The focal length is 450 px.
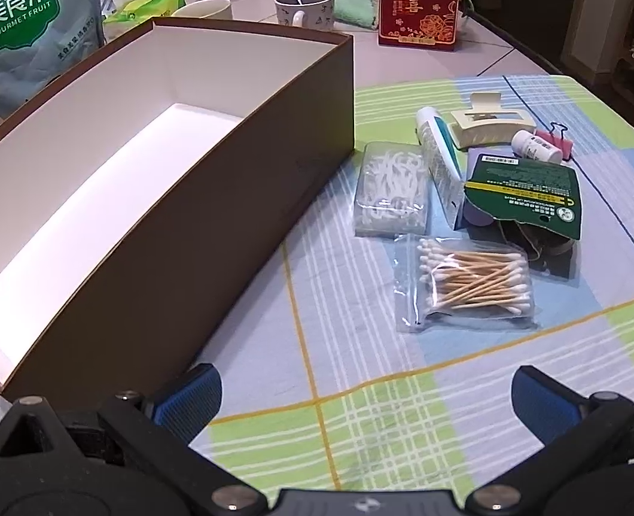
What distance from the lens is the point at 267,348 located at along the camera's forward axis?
0.296 meters

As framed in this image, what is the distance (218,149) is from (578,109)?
439mm

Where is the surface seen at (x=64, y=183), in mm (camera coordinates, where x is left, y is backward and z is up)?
(261, -402, 75)

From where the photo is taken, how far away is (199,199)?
245mm

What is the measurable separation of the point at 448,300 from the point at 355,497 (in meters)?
0.245

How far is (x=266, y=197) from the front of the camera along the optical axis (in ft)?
1.013

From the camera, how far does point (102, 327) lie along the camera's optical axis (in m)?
0.205

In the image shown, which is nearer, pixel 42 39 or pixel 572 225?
pixel 572 225

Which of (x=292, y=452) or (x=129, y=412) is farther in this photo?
(x=292, y=452)

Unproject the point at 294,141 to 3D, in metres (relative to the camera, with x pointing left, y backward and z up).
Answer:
(0.017, -0.313, 0.083)

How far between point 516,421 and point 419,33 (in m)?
0.505

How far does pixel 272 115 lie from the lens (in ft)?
0.907

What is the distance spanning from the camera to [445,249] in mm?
305

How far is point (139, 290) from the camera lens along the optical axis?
0.731 ft

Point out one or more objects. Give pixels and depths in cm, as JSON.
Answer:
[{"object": "brown box", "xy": [148, 214], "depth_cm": 21.2}, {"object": "floss-pick case", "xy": [392, 190], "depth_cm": 34.1}, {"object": "checked cloth", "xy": [351, 418], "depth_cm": 25.9}]

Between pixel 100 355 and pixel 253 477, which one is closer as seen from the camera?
pixel 100 355

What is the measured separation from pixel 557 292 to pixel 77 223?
1.401 ft

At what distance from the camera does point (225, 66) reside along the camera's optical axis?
1.375 ft
